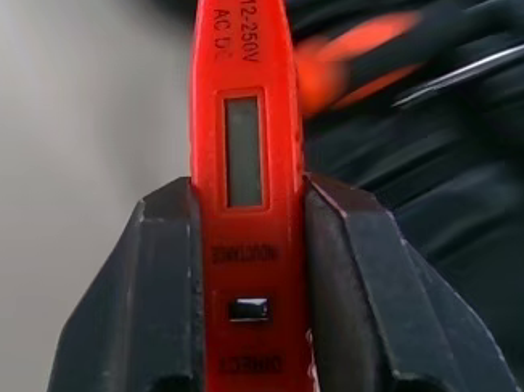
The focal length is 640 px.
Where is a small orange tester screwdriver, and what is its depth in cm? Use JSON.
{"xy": [245, 106], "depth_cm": 9.4}
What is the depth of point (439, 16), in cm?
21.8
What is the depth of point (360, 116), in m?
0.197
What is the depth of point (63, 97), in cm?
19.9
